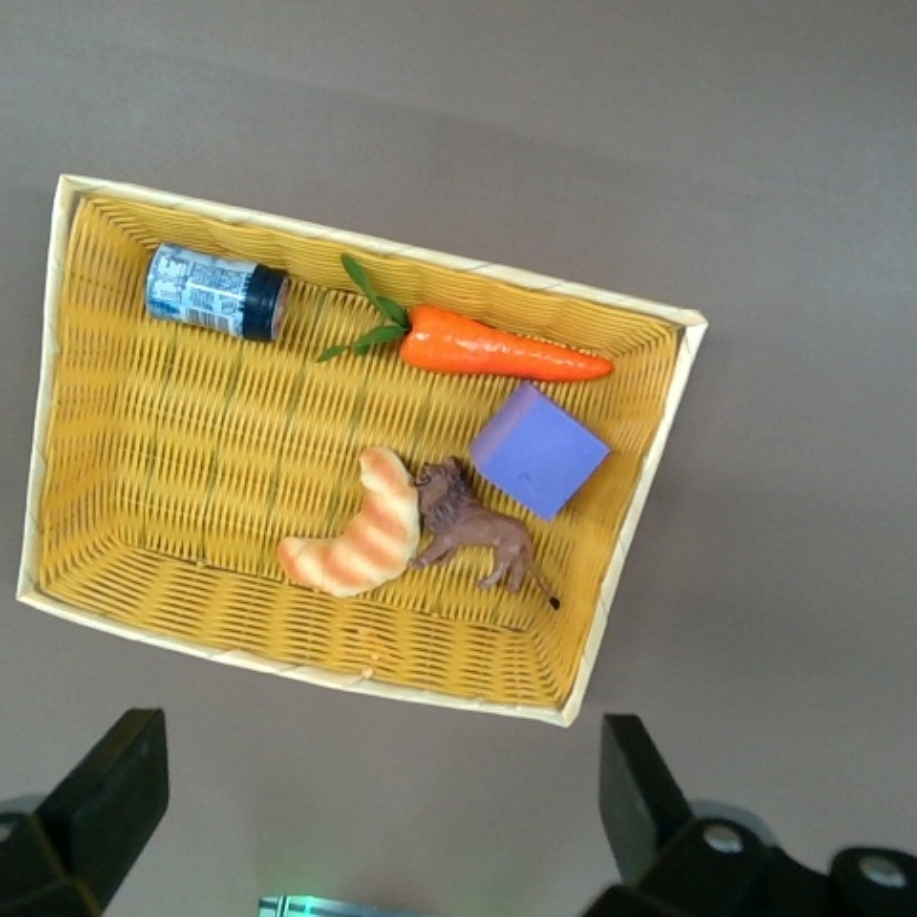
(1) Any idea how wide the yellow basket is, in inches? No need to be exact. Digits only.
Solution: 15
(2) What's the minimum gripper opening that fits around the purple block, in inches? No need to be exact. Digits only.
Solution: 3
(3) How much distance separates the camera from the brown toy animal, in inches? No need to be exact. Digits only.
Solution: 20
(4) Depth estimate for the toy carrot, please. Use inches. No need to be exact. Digits only.
Solution: 19
